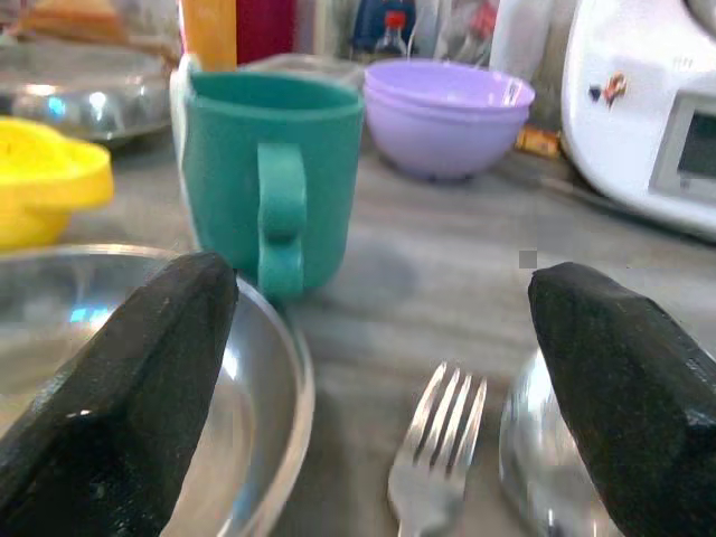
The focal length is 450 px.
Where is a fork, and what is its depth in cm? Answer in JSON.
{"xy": [434, 470], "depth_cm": 14.4}
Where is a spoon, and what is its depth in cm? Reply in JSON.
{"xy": [537, 470], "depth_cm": 14.3}
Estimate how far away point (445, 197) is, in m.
0.345
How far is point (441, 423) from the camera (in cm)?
15.9
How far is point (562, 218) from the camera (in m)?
0.333
